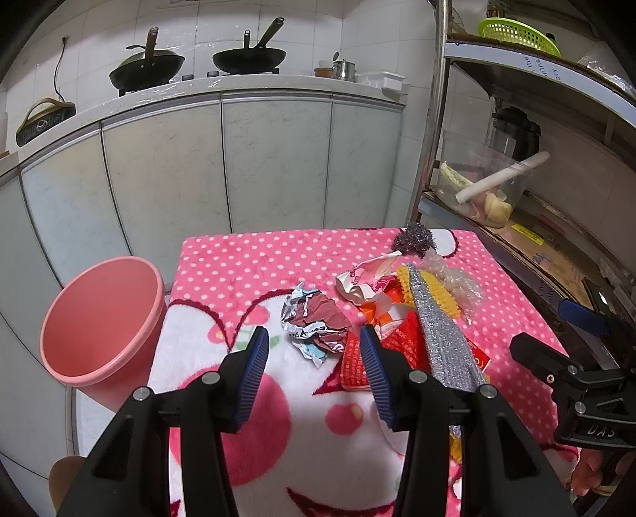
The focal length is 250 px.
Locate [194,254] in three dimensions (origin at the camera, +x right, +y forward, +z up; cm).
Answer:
(-17.0, 31.4, 2.1)

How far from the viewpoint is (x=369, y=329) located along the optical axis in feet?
0.378

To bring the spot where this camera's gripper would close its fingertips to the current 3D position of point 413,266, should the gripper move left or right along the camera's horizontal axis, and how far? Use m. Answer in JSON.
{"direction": "right", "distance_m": 0.075}

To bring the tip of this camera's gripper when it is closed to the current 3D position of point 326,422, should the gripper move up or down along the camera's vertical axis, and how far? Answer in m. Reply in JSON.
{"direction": "down", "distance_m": 0.087}

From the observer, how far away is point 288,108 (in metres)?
0.693

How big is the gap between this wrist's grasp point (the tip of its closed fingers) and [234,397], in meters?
0.066

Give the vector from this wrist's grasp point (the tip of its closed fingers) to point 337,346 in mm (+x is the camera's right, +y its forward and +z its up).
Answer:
(18, 64, -28)

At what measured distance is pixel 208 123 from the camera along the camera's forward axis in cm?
60.3

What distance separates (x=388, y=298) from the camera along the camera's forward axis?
0.689 ft

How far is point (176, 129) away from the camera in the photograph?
0.562m

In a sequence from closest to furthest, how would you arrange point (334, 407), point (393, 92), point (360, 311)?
point (334, 407) → point (360, 311) → point (393, 92)

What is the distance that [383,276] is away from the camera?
28.1cm

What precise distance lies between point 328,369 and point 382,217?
3.717 feet

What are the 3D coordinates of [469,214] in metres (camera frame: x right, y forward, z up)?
(0.316, 0.426, 0.115)

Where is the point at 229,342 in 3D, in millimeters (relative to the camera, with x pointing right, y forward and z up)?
(-85, 222, -70)

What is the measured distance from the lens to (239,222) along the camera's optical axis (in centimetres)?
86.4

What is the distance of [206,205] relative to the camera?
761 millimetres

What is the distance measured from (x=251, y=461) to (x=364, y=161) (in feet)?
3.482

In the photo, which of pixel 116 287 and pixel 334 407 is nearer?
pixel 334 407

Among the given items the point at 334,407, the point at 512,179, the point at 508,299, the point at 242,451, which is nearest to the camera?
the point at 242,451

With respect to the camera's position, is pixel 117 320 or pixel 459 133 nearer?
pixel 117 320

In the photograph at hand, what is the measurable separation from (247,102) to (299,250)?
601 mm

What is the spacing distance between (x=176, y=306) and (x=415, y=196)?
1.807 ft

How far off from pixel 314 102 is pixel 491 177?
2.061 ft

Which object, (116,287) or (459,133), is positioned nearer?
(116,287)

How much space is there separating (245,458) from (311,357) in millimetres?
110

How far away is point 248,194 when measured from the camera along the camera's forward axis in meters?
0.819
